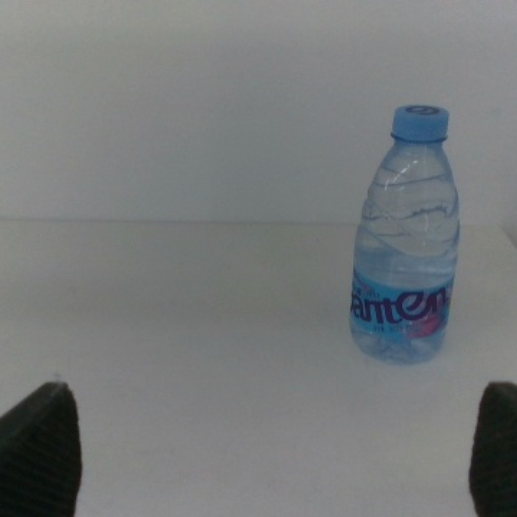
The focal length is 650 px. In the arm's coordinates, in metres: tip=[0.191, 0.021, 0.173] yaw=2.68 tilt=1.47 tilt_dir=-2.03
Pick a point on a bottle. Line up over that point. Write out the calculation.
Bottle: at (407, 239)
Going straight down, the gripper lands: below the image
Offset right in the image ≈ 0.097 m
Offset up in the image ≈ 0.277 m
Image right, in the arm's axes = (cos(yaw), sin(yaw)) = (cos(2.68), sin(2.68)) = (-0.895, 0.445)
Image up, in the arm's axes = (-sin(yaw), cos(yaw)) = (-0.445, -0.895)
Move = offset right · image right + offset up · image up = 0.097 · (-0.895, 0.445) + 0.277 · (-0.445, -0.895) = (-0.210, -0.205) m
Target = tip + move = (0.191, 0.021) + (-0.210, -0.205) = (-0.019, -0.184) m
Distance to move = √((-0.210)² + (-0.205)²) = 0.293 m
Lined up already (within 0.02 m)? 0.293 ≥ 0.02, so no
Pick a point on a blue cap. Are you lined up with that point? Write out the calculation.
Blue cap: at (420, 121)
Going straight down, the gripper lands: below the image
Offset right in the image ≈ 0.096 m
Offset up in the image ≈ 0.283 m
Image right, in the arm's axes = (cos(yaw), sin(yaw)) = (cos(2.68), sin(2.68)) = (-0.895, 0.445)
Image up, in the arm's axes = (-sin(yaw), cos(yaw)) = (-0.445, -0.895)
Move = offset right · image right + offset up · image up = 0.096 · (-0.895, 0.445) + 0.283 · (-0.445, -0.895) = (-0.212, -0.211) m
Target = tip + move = (0.191, 0.021) + (-0.212, -0.211) = (-0.021, -0.190) m
Distance to move = √((-0.212)² + (-0.211)²) = 0.299 m
Lined up (within 0.02 m)? 0.299 ≥ 0.02, so no
